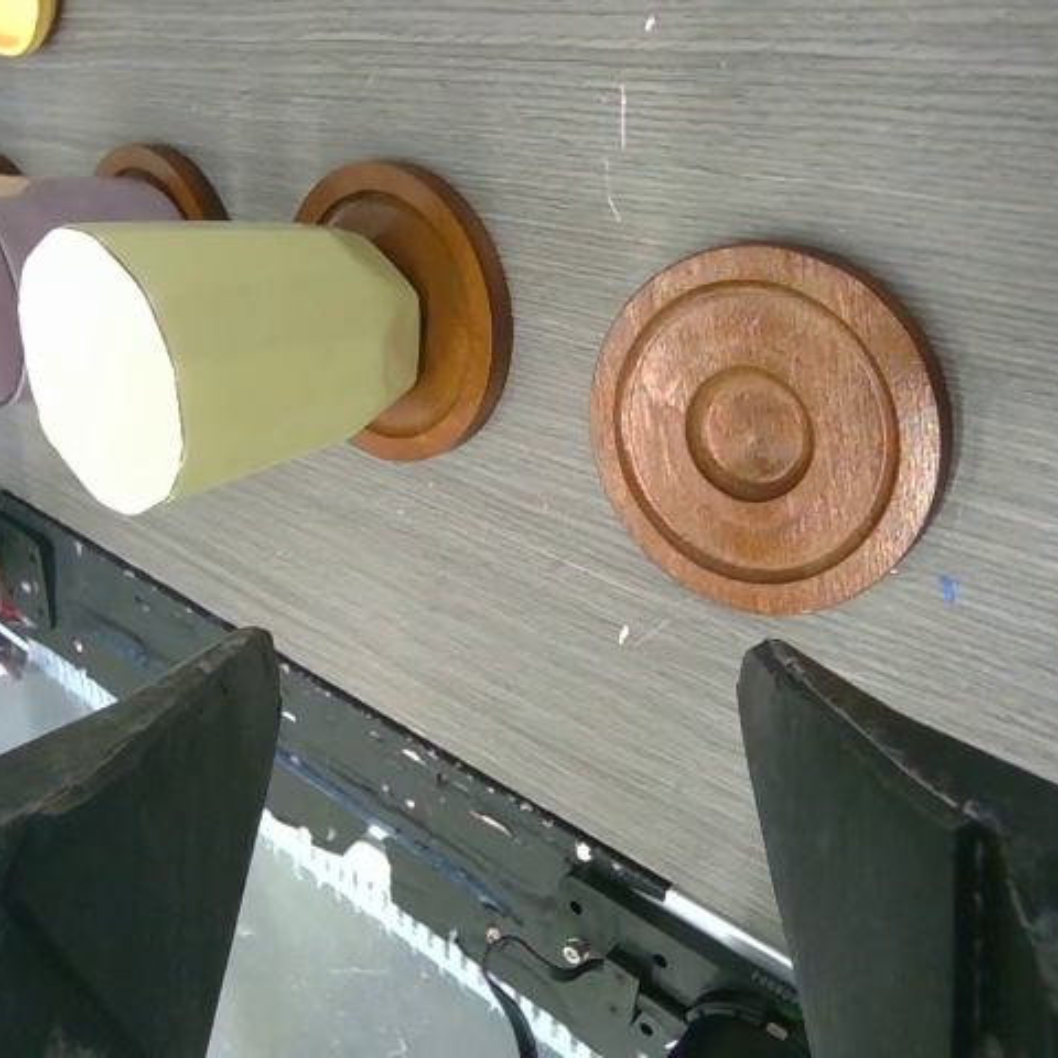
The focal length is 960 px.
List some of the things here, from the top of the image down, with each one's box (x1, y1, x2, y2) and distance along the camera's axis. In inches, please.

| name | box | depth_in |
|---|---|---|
| round wooden coaster | [95, 143, 227, 220] | 15.9 |
| round wooden coaster | [295, 161, 514, 461] | 13.0 |
| light green cup | [20, 220, 421, 514] | 9.9 |
| round wooden coaster | [591, 245, 946, 615] | 10.9 |

